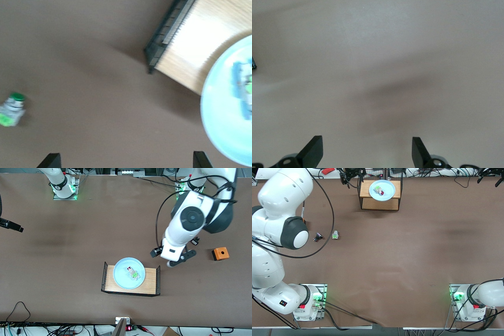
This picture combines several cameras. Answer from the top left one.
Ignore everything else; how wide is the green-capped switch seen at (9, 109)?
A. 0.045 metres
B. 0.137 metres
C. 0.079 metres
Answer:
A.
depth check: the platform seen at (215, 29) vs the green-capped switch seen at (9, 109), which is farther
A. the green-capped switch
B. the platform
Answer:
A.
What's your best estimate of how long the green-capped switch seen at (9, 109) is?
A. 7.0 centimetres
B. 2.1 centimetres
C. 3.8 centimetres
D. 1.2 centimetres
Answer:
A.
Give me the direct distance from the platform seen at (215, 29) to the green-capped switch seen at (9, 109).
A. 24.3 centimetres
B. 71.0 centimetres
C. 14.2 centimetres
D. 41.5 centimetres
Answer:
D.
